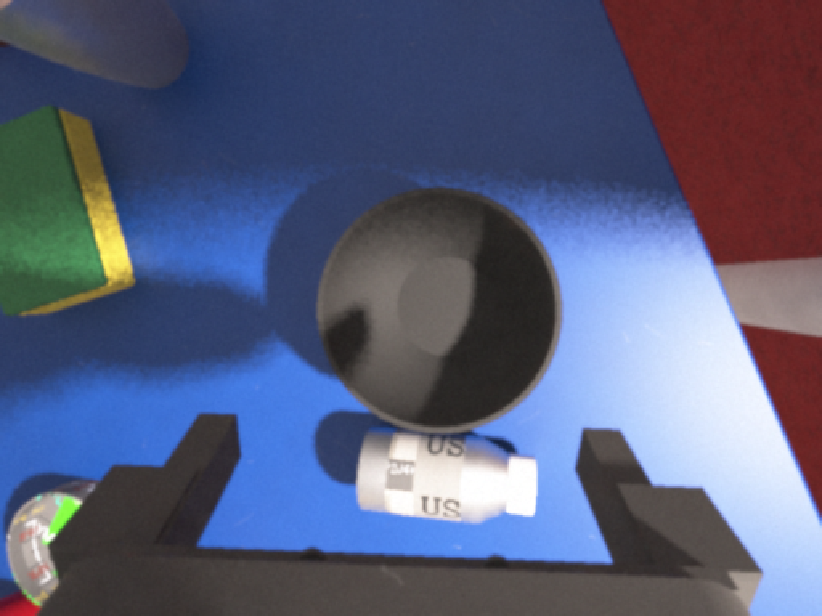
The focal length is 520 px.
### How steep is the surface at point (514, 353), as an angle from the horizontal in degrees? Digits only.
56

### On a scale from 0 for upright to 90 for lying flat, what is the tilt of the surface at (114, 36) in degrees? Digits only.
5

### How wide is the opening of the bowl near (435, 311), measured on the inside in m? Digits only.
0.111

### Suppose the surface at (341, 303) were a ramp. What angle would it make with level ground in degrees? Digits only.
71

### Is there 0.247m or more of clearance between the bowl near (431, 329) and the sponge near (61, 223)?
No.

